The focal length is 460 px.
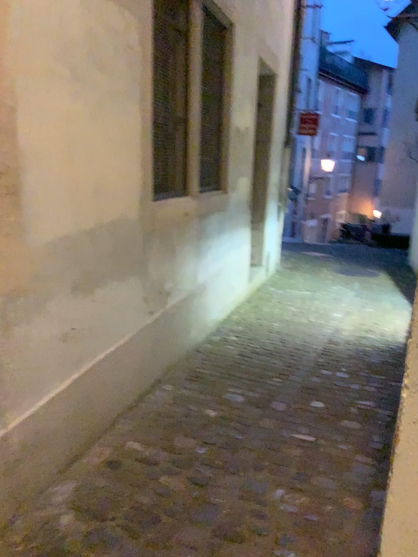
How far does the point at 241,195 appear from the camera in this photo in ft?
15.2

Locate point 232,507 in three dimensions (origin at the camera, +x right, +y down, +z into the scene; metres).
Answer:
(0.09, 0.87, 1.71)

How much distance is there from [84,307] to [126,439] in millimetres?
662

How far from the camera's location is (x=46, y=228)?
5.26 feet

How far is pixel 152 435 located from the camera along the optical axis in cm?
217

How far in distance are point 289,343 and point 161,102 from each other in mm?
2042

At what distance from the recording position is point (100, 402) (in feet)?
6.93

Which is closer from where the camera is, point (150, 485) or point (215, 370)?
point (150, 485)

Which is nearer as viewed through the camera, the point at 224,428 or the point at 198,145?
the point at 224,428

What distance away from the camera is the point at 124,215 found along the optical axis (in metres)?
2.19

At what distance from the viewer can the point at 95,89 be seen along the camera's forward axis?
71.8 inches

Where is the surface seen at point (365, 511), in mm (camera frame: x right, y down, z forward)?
(589, 893, 1722)

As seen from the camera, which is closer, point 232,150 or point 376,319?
point 232,150

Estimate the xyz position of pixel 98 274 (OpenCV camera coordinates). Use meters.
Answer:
(-0.48, 0.01, 2.00)

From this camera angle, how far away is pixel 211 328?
3.88 meters

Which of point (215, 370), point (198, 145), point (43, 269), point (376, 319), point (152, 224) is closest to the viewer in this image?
point (43, 269)

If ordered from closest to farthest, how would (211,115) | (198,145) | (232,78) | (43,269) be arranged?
(43,269) → (198,145) → (211,115) → (232,78)

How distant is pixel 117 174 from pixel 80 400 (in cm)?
100

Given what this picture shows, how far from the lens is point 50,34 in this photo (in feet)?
4.96

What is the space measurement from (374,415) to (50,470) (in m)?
1.65

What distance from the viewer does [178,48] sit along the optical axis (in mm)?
2812

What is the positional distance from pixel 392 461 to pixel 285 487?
1.24 meters

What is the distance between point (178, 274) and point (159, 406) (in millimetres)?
898
